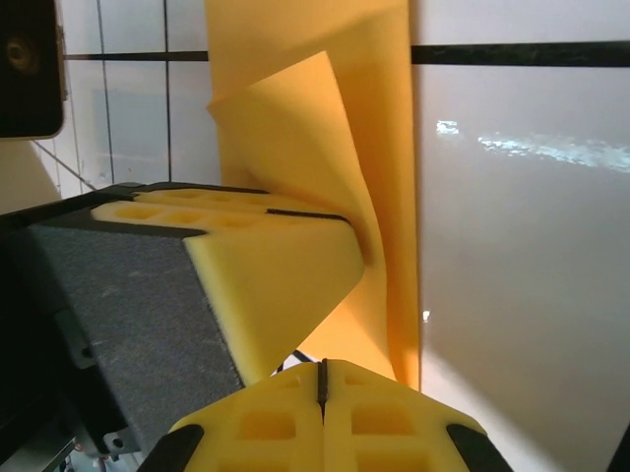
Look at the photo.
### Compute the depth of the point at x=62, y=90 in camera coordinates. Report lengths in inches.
4.6 inches

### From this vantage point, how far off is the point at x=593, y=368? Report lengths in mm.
73 millimetres

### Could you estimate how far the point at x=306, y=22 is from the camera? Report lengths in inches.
4.4 inches

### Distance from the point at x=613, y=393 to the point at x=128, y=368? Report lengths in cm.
10.0 centimetres

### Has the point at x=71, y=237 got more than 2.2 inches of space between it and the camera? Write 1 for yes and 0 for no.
1

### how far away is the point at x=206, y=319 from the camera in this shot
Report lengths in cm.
7.8 centimetres

